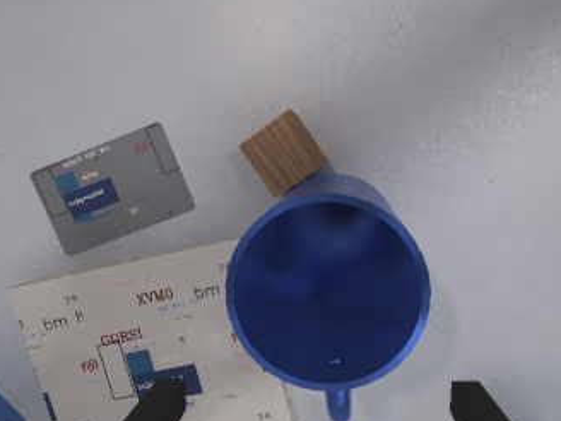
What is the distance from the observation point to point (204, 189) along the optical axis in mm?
285

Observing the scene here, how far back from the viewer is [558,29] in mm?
247

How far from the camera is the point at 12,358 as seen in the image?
0.317m

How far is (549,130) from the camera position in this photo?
25.4cm

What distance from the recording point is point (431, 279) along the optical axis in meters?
0.274

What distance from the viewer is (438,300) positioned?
275 mm

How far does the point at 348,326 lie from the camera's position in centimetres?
22.7

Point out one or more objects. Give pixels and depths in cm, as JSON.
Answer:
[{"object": "cube", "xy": [283, 153], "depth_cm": 24.4}, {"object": "card", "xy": [113, 189], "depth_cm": 29.2}, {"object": "mug", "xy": [329, 290], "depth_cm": 27.9}]
